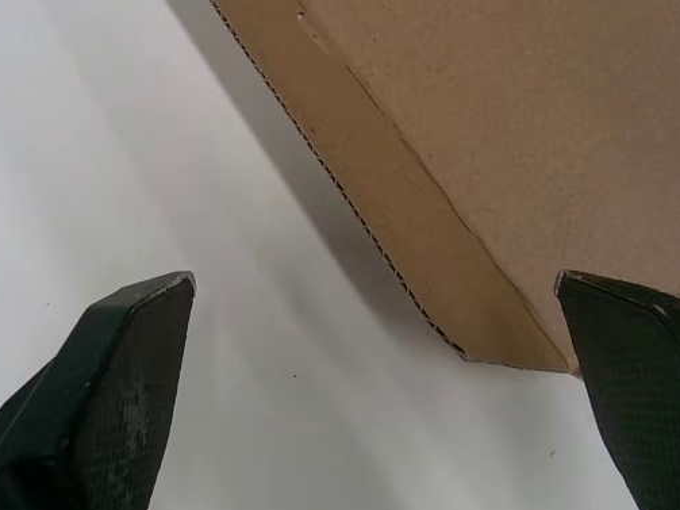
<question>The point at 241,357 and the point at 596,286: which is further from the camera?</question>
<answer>The point at 241,357, I'd say.</answer>
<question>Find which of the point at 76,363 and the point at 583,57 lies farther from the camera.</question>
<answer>The more distant is the point at 583,57.</answer>
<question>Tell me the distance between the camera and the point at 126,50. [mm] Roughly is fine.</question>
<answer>The camera is 149 millimetres from the point at 126,50.</answer>
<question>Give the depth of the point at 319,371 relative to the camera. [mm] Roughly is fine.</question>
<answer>I'd estimate 134 millimetres.</answer>
